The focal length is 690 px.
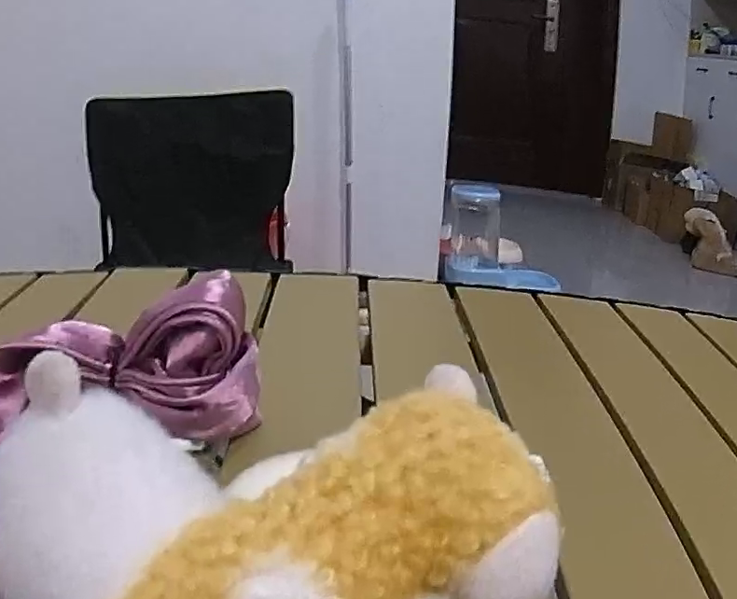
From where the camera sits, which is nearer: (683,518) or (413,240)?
(683,518)

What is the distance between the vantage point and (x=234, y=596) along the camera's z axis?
0.318ft

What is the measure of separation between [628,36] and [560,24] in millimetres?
410

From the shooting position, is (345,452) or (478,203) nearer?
(345,452)

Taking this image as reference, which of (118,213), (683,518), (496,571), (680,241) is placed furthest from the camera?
(680,241)

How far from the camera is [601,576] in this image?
20.8 cm

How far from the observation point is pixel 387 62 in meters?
1.550

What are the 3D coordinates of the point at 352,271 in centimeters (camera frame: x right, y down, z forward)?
(-3.9, -7.0, 170.6)

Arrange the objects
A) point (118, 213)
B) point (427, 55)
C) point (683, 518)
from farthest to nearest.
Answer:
point (427, 55), point (118, 213), point (683, 518)

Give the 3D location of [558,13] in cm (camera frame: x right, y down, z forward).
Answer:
(108.6, -166.2, 361.0)

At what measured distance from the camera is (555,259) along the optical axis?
2.628m

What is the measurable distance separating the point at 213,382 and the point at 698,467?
0.211 m

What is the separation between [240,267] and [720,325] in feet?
2.864

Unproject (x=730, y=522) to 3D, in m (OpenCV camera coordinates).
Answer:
(0.148, 0.079, 0.242)

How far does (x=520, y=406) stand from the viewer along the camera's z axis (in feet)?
1.047

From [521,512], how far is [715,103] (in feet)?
12.882

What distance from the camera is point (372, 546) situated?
105 millimetres

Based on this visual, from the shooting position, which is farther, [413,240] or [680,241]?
[680,241]

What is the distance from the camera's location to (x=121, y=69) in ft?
5.006

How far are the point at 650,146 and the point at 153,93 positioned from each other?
3141 mm

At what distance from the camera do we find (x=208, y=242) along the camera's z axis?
1178 millimetres

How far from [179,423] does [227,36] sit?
1.458m

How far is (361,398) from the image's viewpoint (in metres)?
0.317
